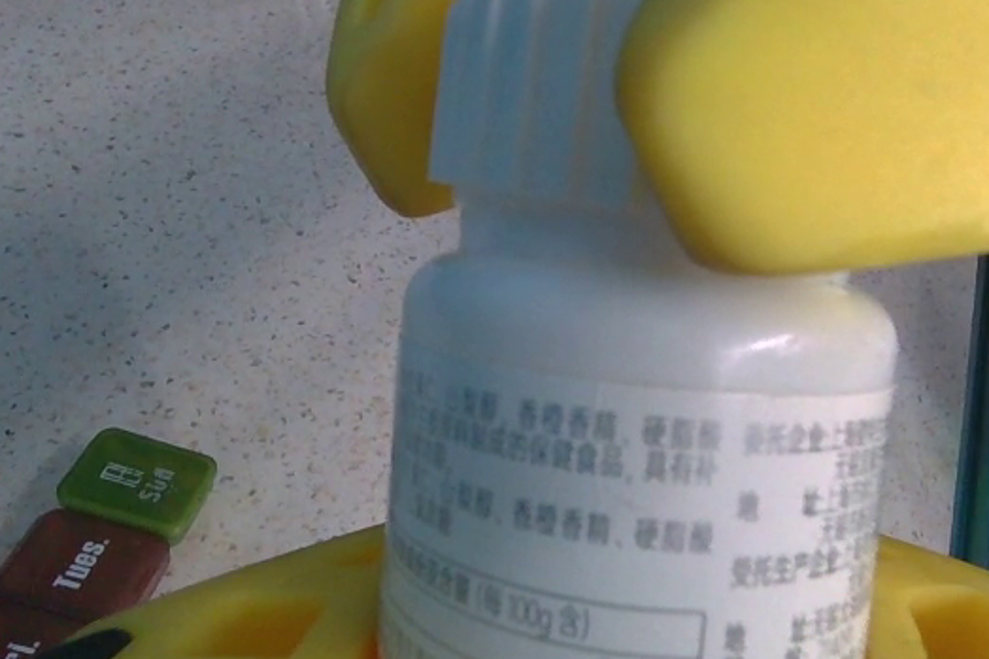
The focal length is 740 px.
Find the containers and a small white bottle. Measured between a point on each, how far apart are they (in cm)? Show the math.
Containers: at (102, 525), depth ≈ 22.8 cm
Small white bottle: at (627, 478), depth ≈ 5.2 cm
Difference in the image plane ≈ 16.7 cm
Depth difference = 22.8 − 5.2 = 17.6 cm
Straight-line distance = √(difference in the image plane² + depth difference²) = √(16.7² + 17.6²) = 24.3 cm
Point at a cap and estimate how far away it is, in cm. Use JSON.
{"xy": [533, 102], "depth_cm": 5.4}
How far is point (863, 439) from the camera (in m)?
0.06
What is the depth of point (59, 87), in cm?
36.5
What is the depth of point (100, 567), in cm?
22.1
